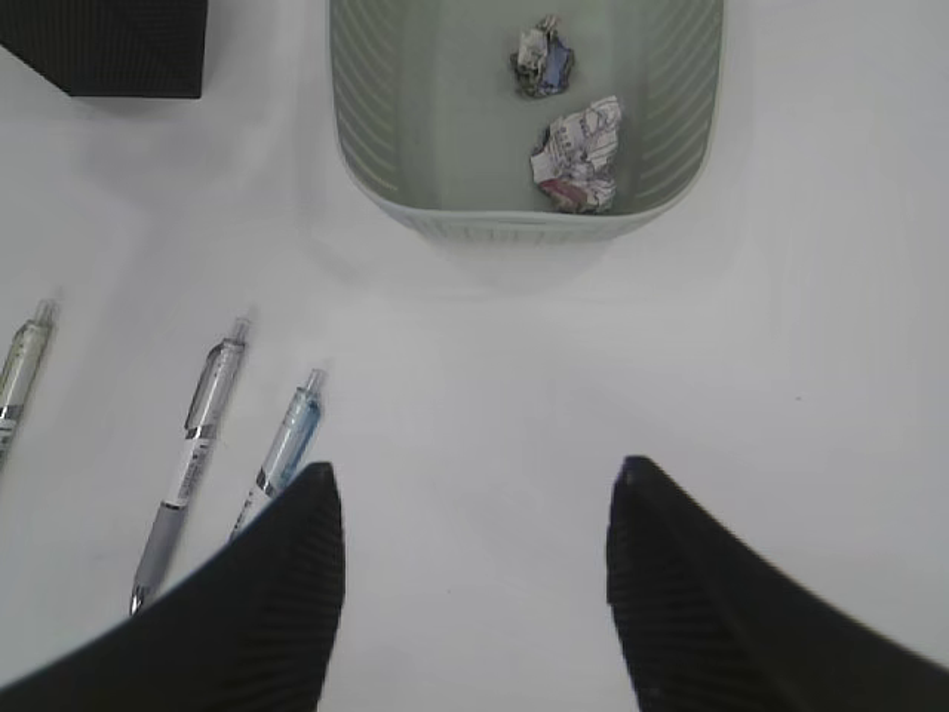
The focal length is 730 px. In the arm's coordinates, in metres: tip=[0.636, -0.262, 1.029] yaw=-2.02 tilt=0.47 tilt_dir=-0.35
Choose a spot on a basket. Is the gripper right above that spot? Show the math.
Basket: pixel (372, 162)
Going straight down, the gripper lands at: (486, 397)
Offset right in the image: about -0.050 m
Offset up in the image: about 0.108 m
Image right, in the arm's axes = (cos(yaw), sin(yaw)) = (cos(-2.02), sin(-2.02)) = (-0.434, -0.901)
Image up, in the arm's axes = (-sin(yaw), cos(yaw)) = (0.901, -0.434)
Move = offset right * image right + offset up * image up = -0.050 * (-0.434, -0.901) + 0.108 * (0.901, -0.434) = (0.119, -0.002) m
Goal = tip + move = (0.636, -0.262) + (0.119, -0.002) = (0.755, -0.264) m
Distance to move = sqrt(0.119^2 + (-0.002)^2) = 0.119 m
Lined up (within 0.02 m)? 0.119 >= 0.02, so no
